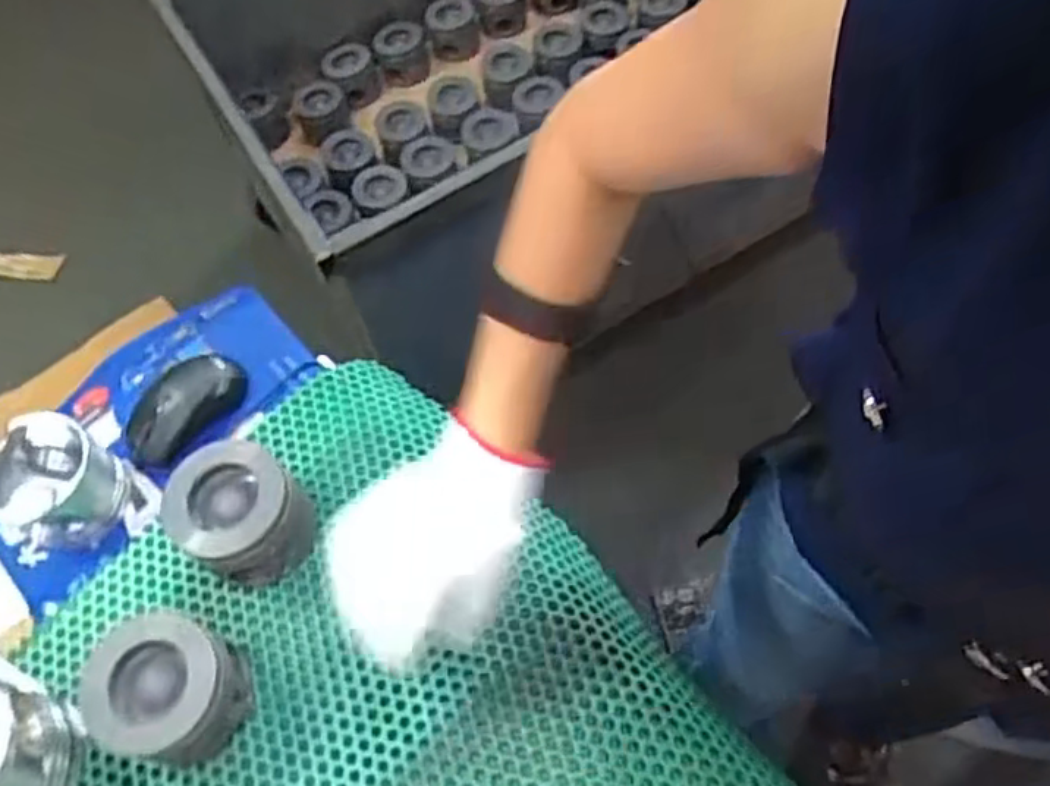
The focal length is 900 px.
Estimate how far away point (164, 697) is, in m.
0.58
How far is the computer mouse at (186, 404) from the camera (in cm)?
77.6
